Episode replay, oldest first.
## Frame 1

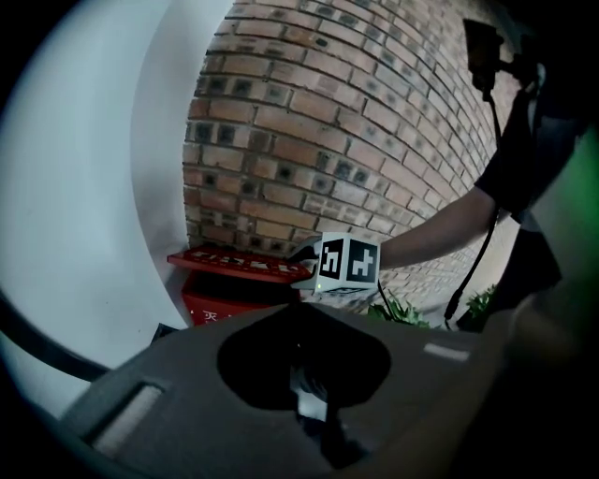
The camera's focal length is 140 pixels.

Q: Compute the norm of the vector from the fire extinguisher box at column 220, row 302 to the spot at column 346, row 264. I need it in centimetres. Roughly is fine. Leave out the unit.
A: 33
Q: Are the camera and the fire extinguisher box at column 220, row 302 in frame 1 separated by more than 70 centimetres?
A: No.
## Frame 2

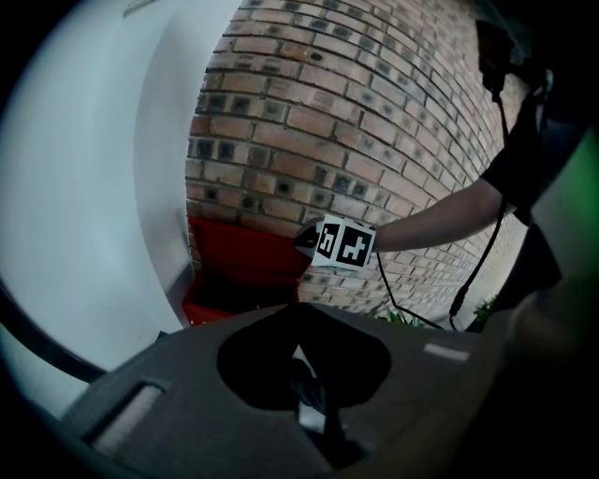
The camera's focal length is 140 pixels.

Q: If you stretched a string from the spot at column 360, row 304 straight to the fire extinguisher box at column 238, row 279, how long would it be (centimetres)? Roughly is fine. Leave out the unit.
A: 61
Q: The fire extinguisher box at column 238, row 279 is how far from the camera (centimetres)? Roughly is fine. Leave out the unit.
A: 49
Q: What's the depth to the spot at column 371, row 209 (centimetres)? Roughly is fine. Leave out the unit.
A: 41
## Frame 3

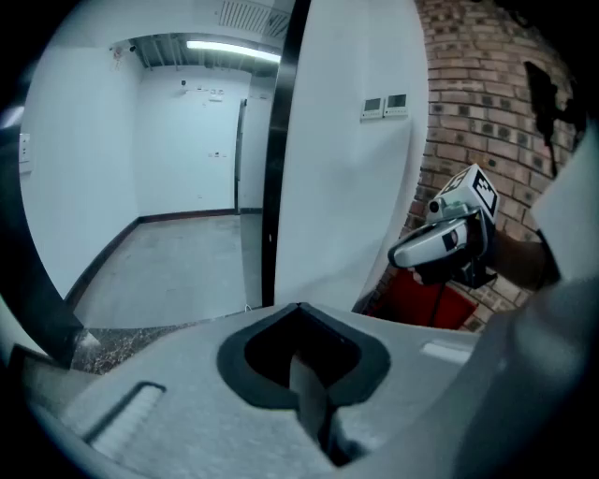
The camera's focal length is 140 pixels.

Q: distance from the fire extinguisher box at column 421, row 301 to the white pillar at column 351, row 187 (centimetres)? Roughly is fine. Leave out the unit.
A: 58
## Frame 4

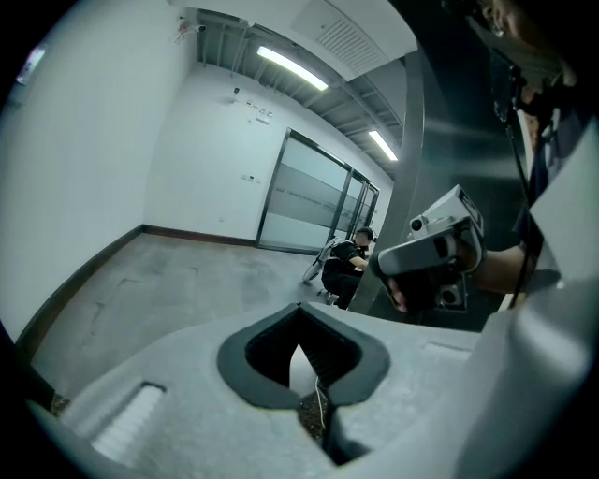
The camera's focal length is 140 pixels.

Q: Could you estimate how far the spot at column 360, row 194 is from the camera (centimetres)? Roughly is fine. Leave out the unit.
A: 396
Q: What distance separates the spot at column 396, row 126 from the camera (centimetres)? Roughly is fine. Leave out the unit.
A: 204
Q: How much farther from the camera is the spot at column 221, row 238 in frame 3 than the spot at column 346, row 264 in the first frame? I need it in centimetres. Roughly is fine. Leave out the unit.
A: 185
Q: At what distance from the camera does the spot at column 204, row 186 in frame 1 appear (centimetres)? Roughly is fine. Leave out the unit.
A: 34
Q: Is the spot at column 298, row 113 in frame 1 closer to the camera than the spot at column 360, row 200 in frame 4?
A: Yes.
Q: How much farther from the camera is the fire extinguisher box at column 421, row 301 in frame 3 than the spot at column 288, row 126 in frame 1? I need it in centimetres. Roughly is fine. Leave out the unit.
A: 17
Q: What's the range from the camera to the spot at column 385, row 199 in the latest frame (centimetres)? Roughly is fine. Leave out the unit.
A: 467
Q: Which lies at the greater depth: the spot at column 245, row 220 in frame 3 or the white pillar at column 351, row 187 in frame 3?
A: spot at column 245, row 220 in frame 3
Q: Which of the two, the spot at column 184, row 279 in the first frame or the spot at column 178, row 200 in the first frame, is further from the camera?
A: spot at column 184, row 279 in the first frame
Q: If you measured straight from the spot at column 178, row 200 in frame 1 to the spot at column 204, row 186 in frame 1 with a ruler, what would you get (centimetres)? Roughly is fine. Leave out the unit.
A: 9
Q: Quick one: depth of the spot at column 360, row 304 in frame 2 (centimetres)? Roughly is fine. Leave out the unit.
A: 67
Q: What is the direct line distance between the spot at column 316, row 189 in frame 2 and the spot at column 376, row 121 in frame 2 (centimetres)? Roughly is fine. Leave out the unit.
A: 25
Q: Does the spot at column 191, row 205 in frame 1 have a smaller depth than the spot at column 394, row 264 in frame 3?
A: No.
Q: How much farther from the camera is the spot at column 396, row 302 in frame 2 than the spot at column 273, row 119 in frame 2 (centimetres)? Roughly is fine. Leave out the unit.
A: 44
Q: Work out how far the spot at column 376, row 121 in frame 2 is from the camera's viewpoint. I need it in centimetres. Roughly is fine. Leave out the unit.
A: 29
